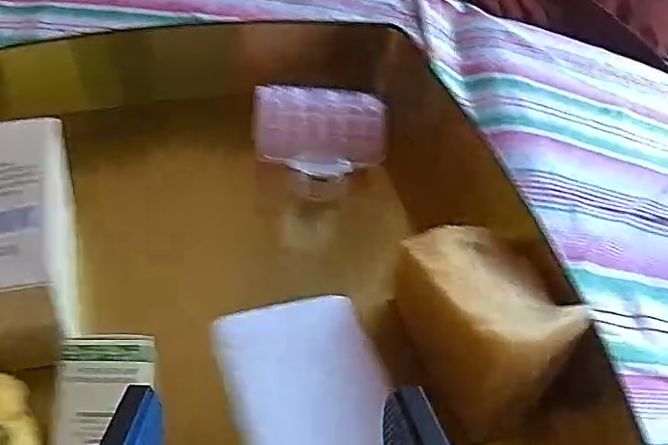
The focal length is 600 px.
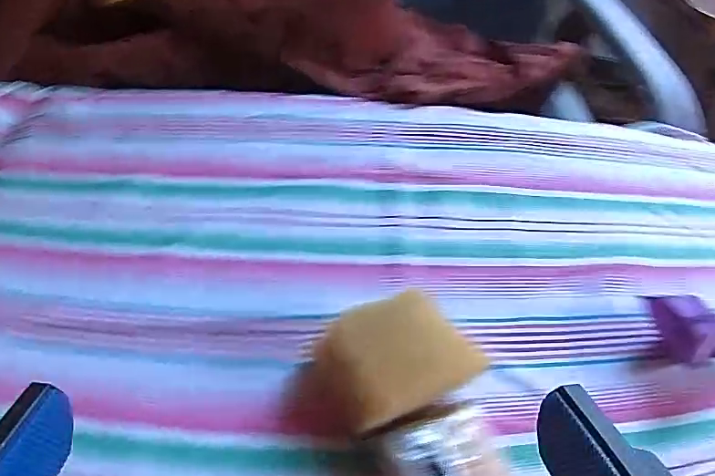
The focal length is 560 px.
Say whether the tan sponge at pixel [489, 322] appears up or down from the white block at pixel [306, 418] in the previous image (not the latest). up
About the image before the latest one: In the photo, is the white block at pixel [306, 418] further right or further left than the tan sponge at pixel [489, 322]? left
